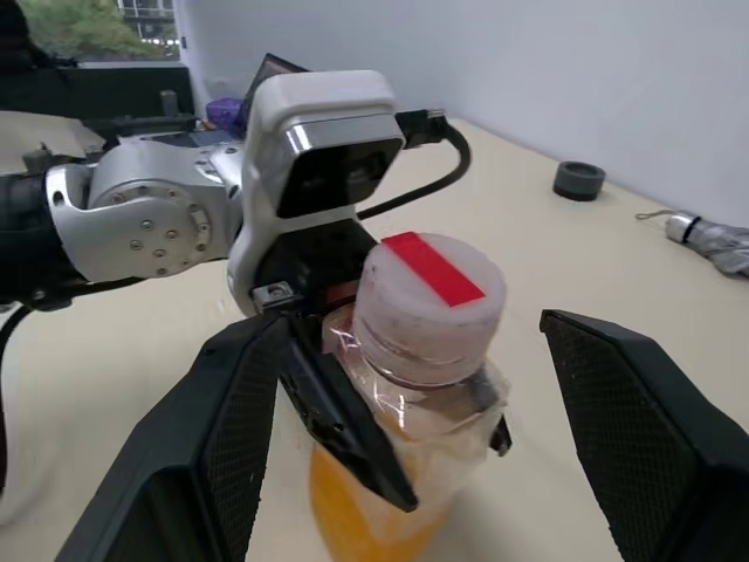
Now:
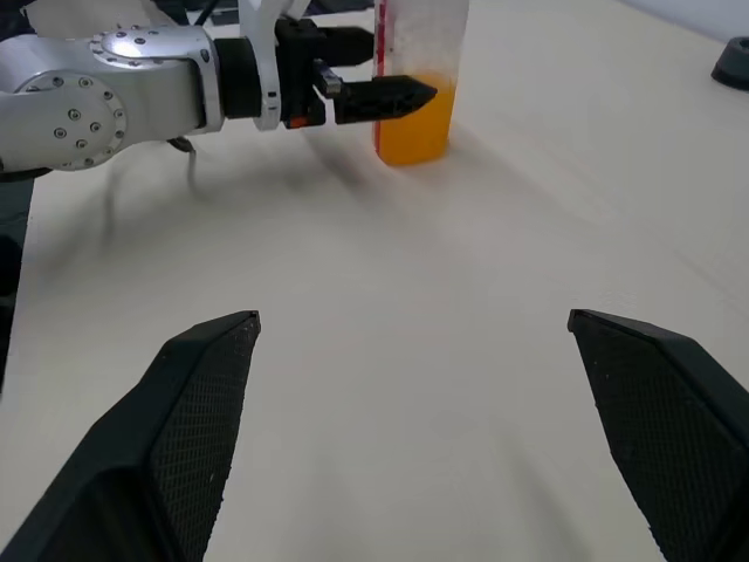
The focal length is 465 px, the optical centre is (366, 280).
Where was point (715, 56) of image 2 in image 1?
[555, 174]
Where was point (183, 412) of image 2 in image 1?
on the gripper
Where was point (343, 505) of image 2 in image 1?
[300, 530]
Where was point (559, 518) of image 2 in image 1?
[455, 516]
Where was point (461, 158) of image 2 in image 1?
hidden
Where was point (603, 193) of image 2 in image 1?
hidden
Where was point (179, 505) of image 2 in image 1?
on the gripper
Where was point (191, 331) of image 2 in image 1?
on the gripper
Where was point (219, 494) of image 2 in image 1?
on the gripper
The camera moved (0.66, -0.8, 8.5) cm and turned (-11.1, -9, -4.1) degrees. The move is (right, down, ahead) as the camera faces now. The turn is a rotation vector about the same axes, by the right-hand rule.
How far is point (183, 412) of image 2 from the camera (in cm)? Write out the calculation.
Same point in image 1: it moves with the camera, so can't triangulate
Depth: about 6.5 cm
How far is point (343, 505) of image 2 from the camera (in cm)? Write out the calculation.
Same point in image 1: (300, 530)
Lens distortion: small
With the camera's turn undone = (300, 530) rotated by (11.1, 9, 4.1) degrees = (363, 419)
Disparity in y = 419 - 505 = -86 px
Pixels from centre = 419 - 280 = 139 px
Depth = (focal length * move down - pixels from centre * move ahead) / disparity = (465 * (-0.8) - 139 * 8.5) / (-86) = (-372 - 1181.5) / (-86) = -1553.5 / (-86) = 18.1 cm
